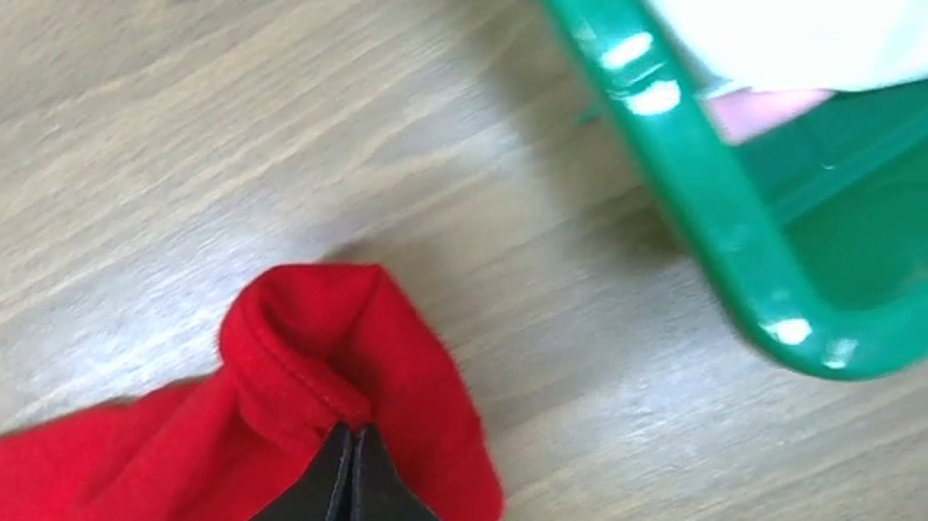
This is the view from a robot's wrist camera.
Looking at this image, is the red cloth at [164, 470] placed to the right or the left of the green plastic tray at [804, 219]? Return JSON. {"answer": "left"}
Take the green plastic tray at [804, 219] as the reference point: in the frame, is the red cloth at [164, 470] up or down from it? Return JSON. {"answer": "down"}
